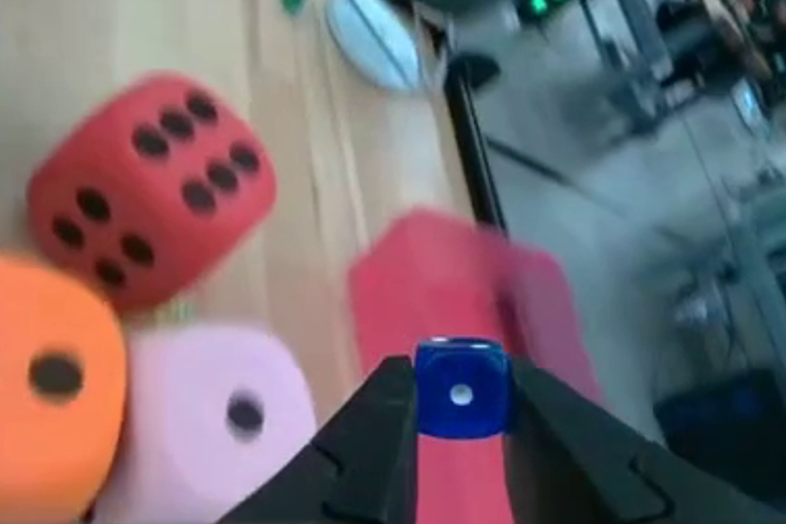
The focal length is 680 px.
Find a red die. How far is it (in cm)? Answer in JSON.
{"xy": [150, 190], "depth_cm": 27.0}
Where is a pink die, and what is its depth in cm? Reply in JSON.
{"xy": [221, 410], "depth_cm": 24.9}
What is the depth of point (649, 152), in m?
4.158
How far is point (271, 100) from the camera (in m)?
0.472
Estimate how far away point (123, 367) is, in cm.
23.2
